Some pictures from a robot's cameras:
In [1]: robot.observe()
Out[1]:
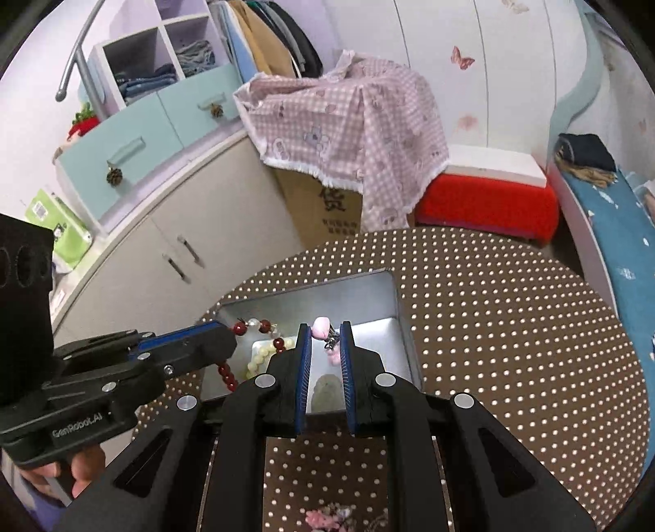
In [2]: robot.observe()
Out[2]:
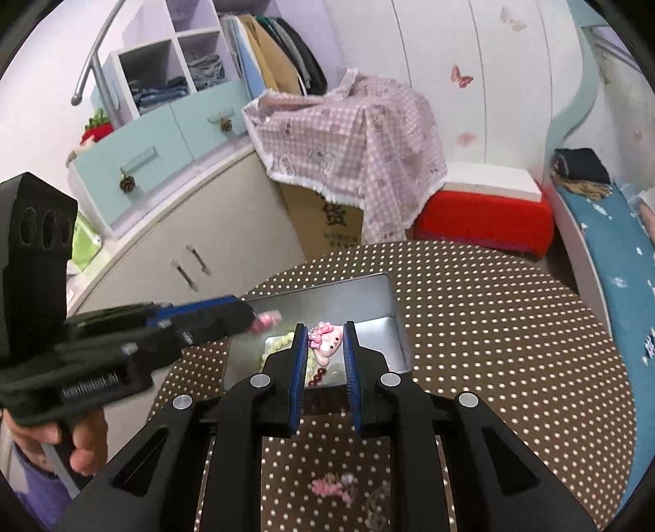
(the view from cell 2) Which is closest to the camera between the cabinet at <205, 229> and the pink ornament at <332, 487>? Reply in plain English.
The pink ornament, by the look of it.
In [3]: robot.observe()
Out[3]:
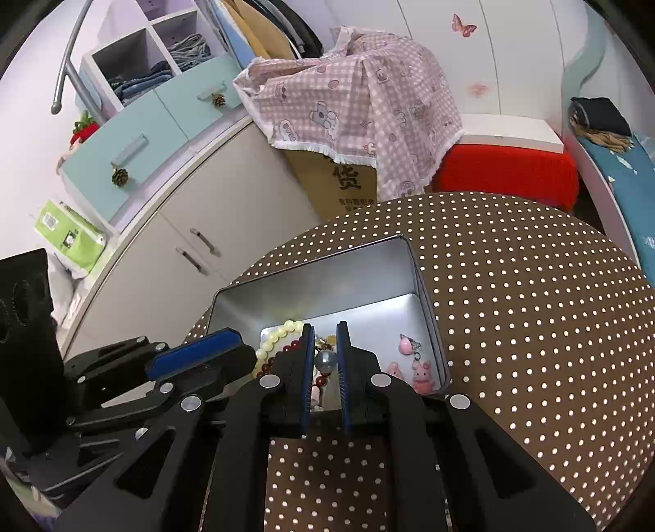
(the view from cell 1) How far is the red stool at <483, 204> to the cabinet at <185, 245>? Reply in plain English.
Roughly 119.7 cm in a straight line.
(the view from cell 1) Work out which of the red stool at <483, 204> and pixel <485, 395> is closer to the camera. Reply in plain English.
Pixel <485, 395> is nearer the lens.
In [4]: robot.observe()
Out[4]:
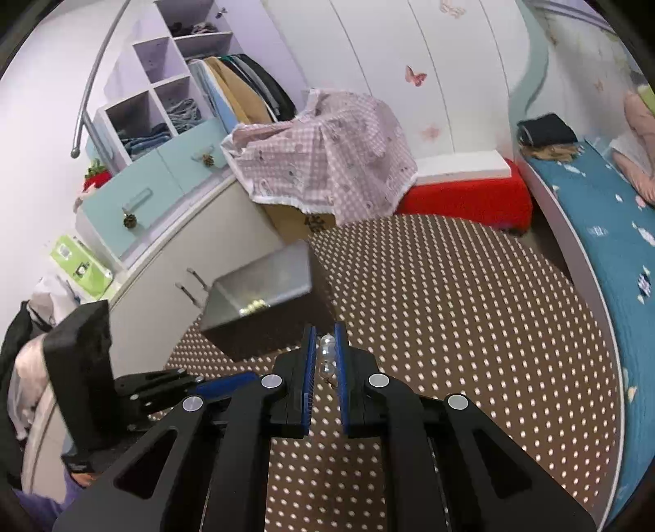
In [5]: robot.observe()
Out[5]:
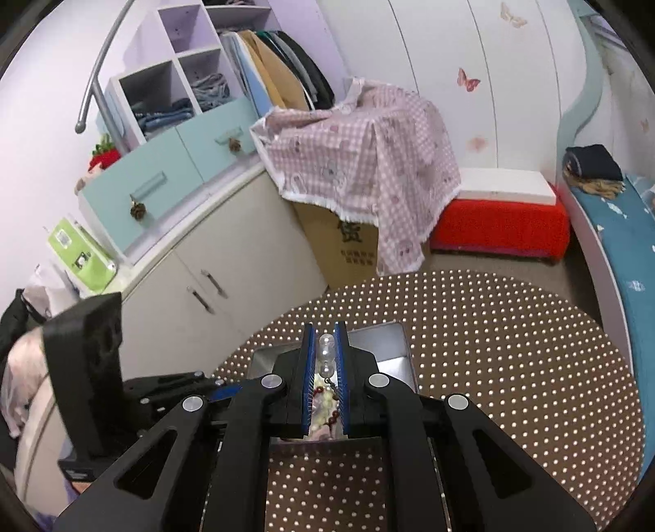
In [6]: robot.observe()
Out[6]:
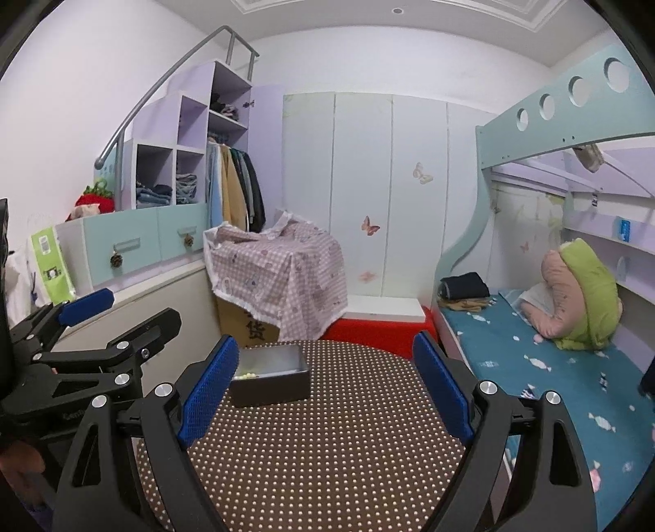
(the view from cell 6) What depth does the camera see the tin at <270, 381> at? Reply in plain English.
39.1 cm from the camera.
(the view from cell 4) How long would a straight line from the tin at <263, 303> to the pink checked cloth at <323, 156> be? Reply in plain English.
It comes to 66.9 cm.
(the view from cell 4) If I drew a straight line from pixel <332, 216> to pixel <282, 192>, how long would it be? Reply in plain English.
It's about 22.1 cm.
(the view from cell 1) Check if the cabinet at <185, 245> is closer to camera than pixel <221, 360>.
no
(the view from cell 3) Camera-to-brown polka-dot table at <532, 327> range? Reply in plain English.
Close to 13.2 cm.
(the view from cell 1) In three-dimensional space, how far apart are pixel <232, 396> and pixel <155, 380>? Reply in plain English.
4.4 cm or so.
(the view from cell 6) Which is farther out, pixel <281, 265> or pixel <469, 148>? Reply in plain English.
Pixel <469, 148>, by depth.
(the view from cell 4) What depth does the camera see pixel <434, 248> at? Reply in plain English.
Pixel <434, 248> sits about 29.8 cm away.
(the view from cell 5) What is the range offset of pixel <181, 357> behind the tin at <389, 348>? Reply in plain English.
Roughly 42.6 cm farther from the camera.
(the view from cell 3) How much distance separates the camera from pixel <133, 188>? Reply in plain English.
Close to 55.3 cm.
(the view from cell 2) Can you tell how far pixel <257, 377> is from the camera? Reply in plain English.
It's about 7.9 cm away.
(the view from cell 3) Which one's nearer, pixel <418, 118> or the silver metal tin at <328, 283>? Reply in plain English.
Pretty sure it's the silver metal tin at <328, 283>.
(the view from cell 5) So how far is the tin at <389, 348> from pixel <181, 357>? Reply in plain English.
That's roughly 67.7 cm.
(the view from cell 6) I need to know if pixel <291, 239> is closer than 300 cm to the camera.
yes
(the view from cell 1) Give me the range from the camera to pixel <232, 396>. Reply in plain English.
That's 7.0 cm.
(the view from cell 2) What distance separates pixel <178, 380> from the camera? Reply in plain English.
Looks like 26.0 cm.
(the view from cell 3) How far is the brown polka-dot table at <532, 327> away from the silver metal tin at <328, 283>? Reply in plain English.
About 15.6 cm, straight-line.
